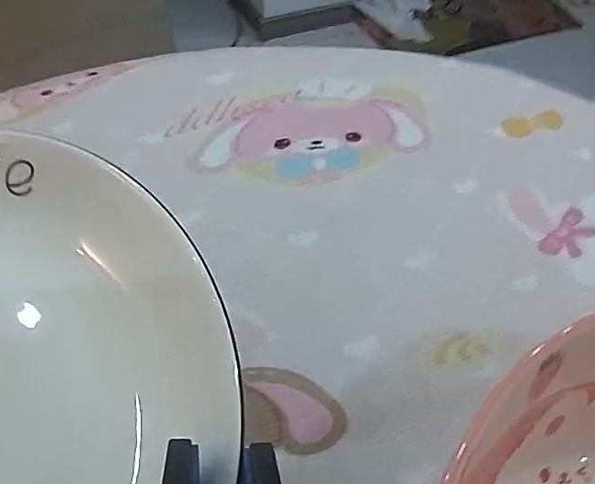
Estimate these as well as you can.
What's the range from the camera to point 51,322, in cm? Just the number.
15.8
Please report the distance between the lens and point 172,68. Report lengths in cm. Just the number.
23.0
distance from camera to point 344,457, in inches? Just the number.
5.8
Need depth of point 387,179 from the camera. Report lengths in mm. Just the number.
203
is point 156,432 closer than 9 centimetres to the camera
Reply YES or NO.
NO
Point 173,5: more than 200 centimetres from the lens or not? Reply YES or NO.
NO
